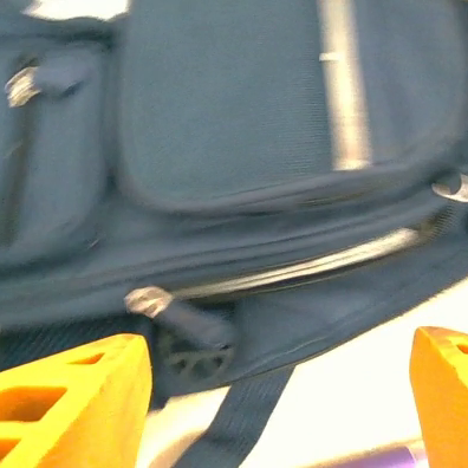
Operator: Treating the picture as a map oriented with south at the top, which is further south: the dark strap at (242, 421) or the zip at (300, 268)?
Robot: The zip
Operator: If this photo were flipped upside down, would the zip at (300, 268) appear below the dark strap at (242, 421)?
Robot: Yes
